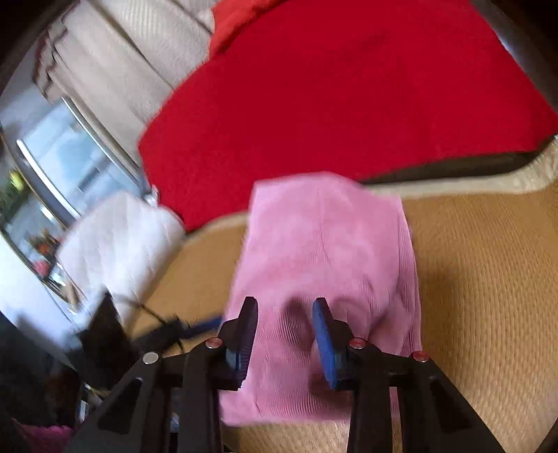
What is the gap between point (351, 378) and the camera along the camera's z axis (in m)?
0.063

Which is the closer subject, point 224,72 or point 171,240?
point 224,72

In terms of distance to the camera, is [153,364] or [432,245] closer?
[153,364]

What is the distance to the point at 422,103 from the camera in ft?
0.820

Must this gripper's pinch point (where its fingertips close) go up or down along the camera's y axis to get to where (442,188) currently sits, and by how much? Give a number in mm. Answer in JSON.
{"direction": "up", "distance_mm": 118}

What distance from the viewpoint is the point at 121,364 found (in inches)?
5.07

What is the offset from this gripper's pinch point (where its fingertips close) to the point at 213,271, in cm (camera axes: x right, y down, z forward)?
(-14.2, 2.3, 29.7)

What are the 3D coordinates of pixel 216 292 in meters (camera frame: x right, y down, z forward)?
(-0.118, 0.091, 0.373)

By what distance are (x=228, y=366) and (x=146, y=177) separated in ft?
3.305

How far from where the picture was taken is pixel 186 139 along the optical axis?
23.97 inches

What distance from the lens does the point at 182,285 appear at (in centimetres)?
46.4

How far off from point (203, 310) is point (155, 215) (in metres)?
0.506

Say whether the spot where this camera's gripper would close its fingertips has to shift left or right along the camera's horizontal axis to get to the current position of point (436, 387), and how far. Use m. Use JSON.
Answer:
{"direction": "right", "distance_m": 0.053}

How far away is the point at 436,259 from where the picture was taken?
19.5 centimetres

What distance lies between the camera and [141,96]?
0.734 metres

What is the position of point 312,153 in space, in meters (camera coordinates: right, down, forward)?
(0.066, -0.188, 0.423)

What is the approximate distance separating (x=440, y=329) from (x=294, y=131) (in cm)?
44.6

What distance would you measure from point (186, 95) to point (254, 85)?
0.970 ft

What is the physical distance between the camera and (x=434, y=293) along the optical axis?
6.88 inches

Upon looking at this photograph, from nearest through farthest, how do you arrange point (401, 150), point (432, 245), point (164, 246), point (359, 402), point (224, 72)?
point (359, 402) < point (432, 245) < point (401, 150) < point (224, 72) < point (164, 246)

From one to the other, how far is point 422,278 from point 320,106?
0.372m

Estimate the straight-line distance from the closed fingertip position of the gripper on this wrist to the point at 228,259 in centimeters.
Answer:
31.3

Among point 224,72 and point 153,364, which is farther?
point 224,72

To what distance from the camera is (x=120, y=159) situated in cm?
94.8

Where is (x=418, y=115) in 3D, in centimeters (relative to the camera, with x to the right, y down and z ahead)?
(23.5, -21.9, 26.4)

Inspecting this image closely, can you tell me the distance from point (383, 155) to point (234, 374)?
0.396m

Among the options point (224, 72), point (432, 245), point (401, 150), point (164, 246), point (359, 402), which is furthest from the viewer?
point (164, 246)
